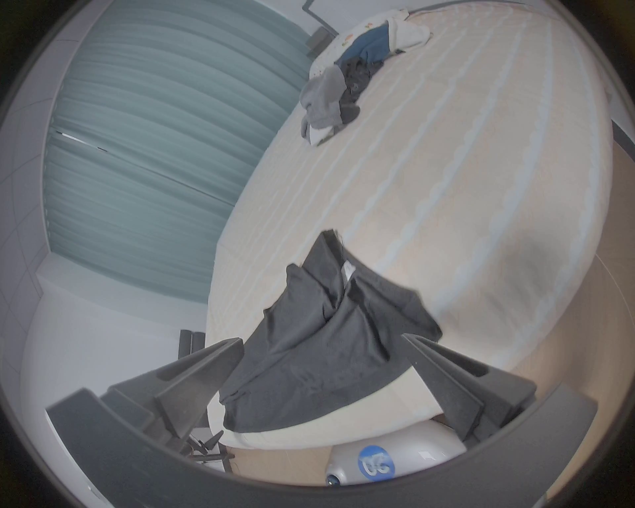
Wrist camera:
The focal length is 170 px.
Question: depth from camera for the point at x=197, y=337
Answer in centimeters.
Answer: About 181.1 cm.

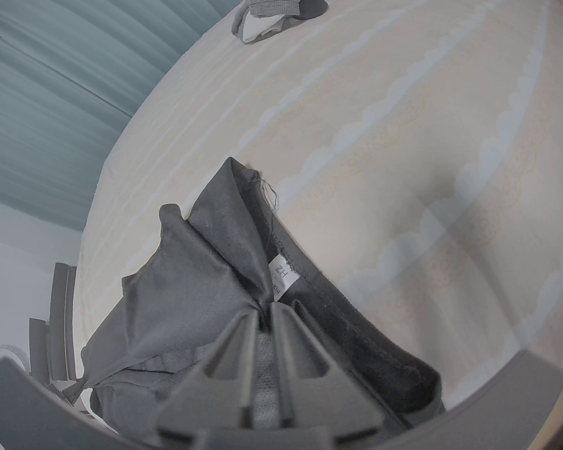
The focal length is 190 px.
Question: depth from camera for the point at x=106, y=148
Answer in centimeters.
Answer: About 106.8 cm.

